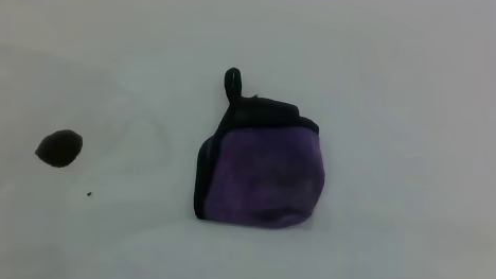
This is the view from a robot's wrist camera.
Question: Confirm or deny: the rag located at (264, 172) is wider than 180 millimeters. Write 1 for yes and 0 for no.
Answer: 0

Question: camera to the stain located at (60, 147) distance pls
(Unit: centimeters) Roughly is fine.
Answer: 62 centimeters.

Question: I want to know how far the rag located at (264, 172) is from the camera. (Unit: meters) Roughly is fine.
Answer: 0.56 meters.

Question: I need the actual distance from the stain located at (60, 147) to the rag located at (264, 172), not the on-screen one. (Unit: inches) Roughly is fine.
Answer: 8 inches.

